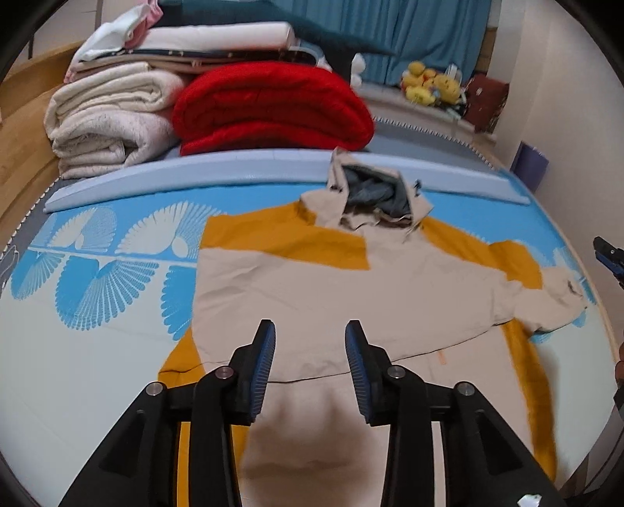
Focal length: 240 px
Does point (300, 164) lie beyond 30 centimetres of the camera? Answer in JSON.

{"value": true}

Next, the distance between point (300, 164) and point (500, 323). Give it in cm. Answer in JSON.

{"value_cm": 56.7}

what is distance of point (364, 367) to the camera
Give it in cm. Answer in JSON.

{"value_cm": 8.3}

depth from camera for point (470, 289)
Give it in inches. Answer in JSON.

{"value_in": 14.6}

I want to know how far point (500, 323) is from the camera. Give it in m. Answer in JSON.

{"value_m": 0.324}

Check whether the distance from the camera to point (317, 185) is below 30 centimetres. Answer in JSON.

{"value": false}

